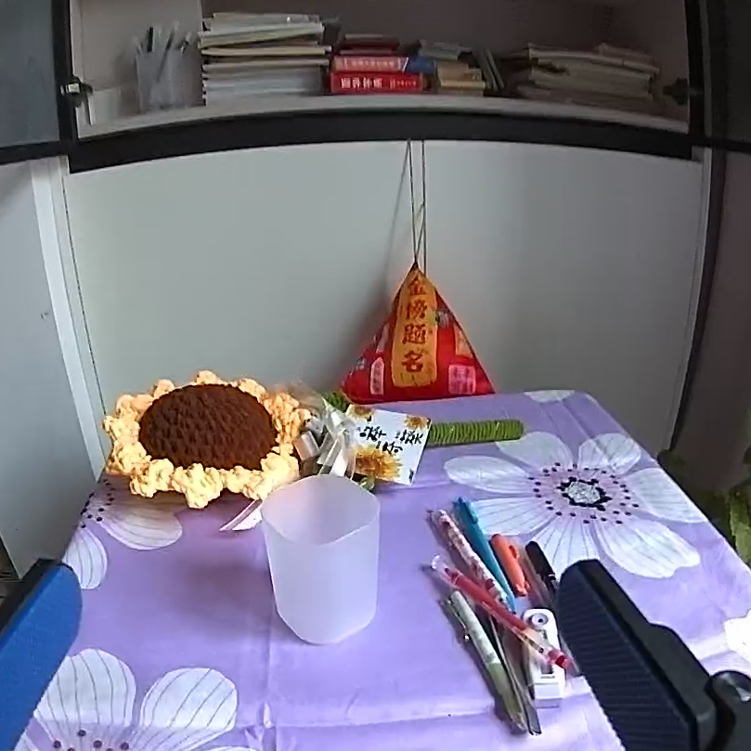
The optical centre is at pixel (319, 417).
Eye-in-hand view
Query: What is the position of the frosted plastic cup expressed in the camera frame? Axes: x right, y down, z forward. Answer in centimeters.
Result: (-0.4, 8.2, 38.3)
Query: xyz of the sunflower card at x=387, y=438 relative to the camera, in centimeters, axes x right, y down, z forward.
Result: (6.0, 3.6, 56.2)
